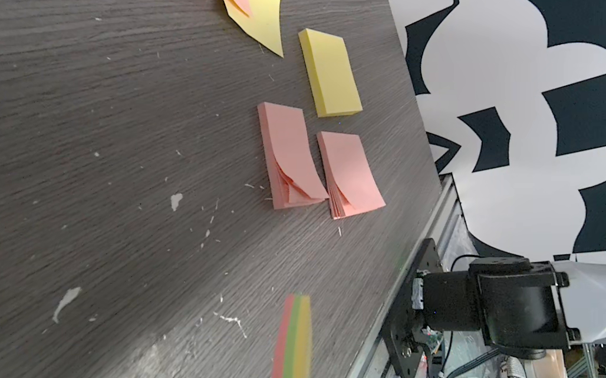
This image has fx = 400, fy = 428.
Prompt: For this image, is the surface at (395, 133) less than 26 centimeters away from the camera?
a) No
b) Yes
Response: a

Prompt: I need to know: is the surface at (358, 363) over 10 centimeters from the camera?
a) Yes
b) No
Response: a

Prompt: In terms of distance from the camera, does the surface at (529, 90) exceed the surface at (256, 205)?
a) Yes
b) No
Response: a

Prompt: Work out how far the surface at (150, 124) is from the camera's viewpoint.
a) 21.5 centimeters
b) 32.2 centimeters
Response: a

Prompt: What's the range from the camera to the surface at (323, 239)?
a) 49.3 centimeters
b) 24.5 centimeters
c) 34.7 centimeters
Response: c

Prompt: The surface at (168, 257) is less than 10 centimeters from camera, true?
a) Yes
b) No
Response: b

